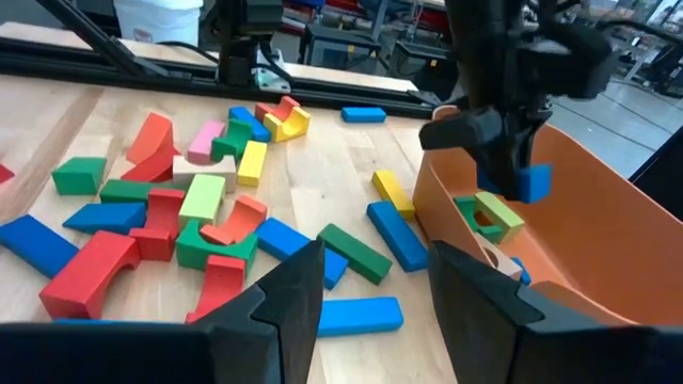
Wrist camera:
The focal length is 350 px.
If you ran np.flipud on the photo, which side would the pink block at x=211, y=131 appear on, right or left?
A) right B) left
B
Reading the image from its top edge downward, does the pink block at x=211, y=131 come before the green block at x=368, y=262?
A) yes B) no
A
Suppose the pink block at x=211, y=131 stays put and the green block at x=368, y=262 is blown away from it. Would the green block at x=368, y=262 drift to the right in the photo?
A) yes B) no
A
